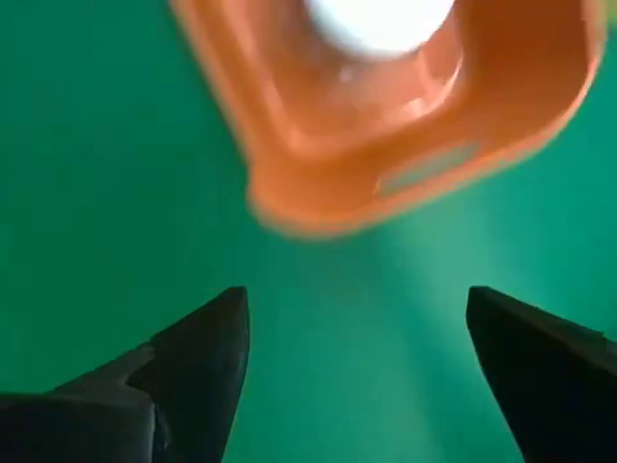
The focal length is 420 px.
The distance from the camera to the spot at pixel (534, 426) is 77 mm.
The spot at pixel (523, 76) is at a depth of 183 mm.
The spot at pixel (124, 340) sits 274 mm from the camera.
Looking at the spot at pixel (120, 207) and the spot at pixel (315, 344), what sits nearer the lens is the spot at pixel (120, 207).
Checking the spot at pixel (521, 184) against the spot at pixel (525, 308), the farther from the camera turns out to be the spot at pixel (521, 184).
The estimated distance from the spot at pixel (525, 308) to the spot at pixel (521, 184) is 185 mm.
